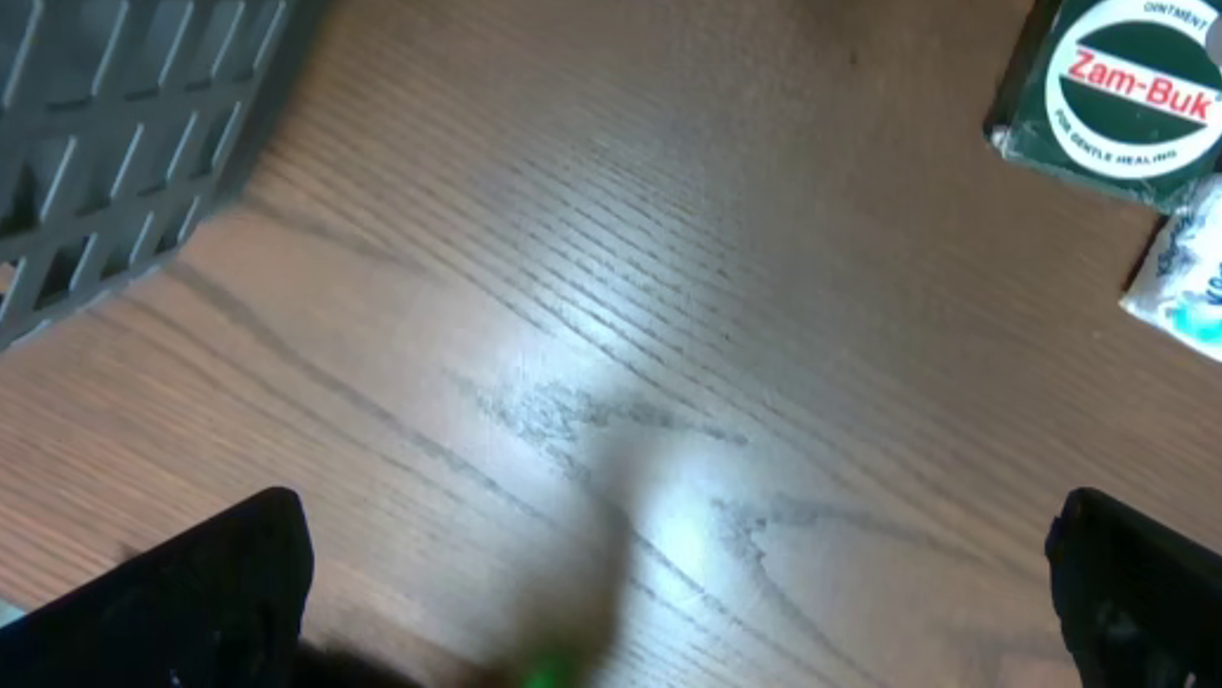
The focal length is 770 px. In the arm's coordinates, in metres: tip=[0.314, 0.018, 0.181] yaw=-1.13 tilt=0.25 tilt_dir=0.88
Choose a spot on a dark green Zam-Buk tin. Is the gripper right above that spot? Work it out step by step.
Dark green Zam-Buk tin: at (1147, 48)
Where the gripper would land: (726, 234)
Gap right in the picture ~ 0.124 m
Gap up in the picture ~ 0.066 m
Picture right, in the arm's axes = (cos(yaw), sin(yaw)) = (cos(-1.13), sin(-1.13)) = (0.427, -0.904)
Picture up, in the arm's axes = (-sin(yaw), cos(yaw)) = (0.904, 0.427)
Move = gap right * picture right + gap up * picture up = 0.124 * (0.427, -0.904) + 0.066 * (0.904, 0.427) = (0.113, -0.084) m
Target = tip + move = (0.314, 0.018) + (0.113, -0.084) = (0.427, -0.066) m
Length of the move = sqrt(0.113**2 + (-0.084)**2) = 0.141 m
Lined up (within 0.02 m)? 0.141 >= 0.02, so no
